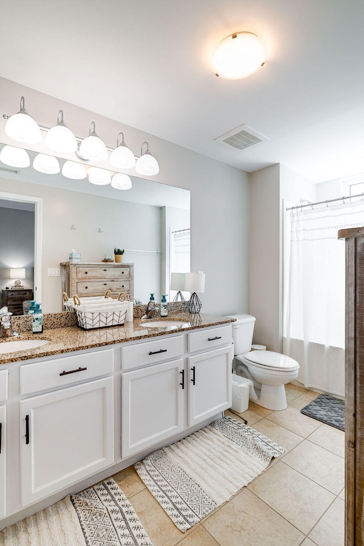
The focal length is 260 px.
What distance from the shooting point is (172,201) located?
97.6 inches

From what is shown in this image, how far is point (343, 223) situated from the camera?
2666mm

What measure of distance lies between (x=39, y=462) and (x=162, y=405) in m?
0.73

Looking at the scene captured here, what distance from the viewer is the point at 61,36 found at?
1.35 metres

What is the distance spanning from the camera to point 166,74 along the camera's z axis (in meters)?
1.61

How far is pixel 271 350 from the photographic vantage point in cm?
302

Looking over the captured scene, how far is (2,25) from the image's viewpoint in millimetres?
1287

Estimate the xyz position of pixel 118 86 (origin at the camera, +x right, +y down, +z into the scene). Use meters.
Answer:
(-0.41, -1.22, 1.72)

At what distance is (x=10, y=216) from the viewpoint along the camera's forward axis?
1.70m

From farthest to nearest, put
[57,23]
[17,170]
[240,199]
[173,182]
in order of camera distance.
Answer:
[240,199], [173,182], [17,170], [57,23]

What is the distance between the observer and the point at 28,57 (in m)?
1.47

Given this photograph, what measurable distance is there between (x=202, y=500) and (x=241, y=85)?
8.21 ft

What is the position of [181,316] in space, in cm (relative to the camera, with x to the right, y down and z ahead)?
(-1, 39, 236)

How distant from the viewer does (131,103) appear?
1883 mm

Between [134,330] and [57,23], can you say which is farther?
[134,330]

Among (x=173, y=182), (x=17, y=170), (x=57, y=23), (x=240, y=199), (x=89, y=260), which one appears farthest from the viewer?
(x=240, y=199)

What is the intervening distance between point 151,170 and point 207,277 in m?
1.22

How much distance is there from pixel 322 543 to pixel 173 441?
1.01 m

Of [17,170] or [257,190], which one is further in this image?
[257,190]

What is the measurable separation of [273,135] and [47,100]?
1.80 m

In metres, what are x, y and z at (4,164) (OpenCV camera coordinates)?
(-1.12, -0.69, 1.66)

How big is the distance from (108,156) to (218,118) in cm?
92

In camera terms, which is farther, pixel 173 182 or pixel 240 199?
pixel 240 199
